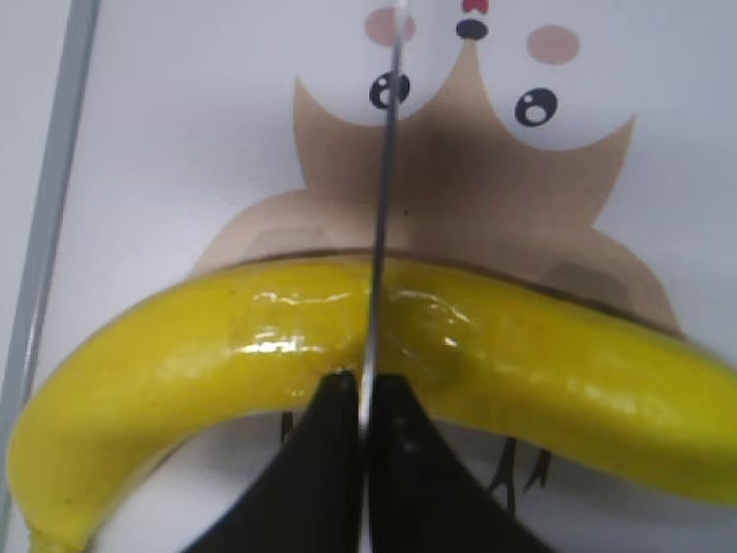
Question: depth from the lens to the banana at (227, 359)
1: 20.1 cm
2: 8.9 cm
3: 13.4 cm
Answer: 3: 13.4 cm

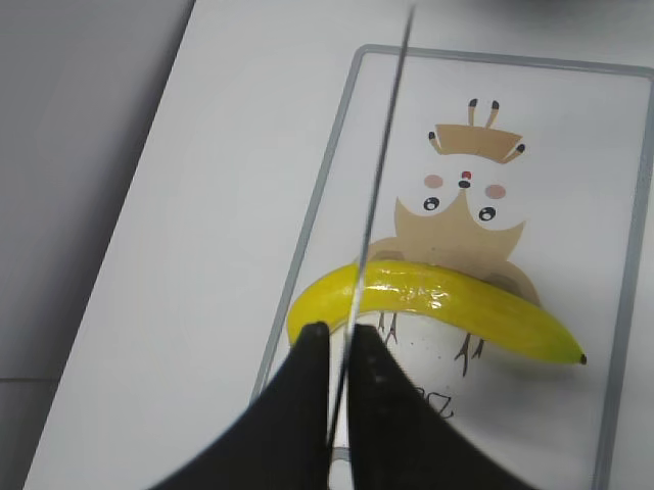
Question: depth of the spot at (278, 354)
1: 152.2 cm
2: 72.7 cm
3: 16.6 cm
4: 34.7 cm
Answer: 4: 34.7 cm

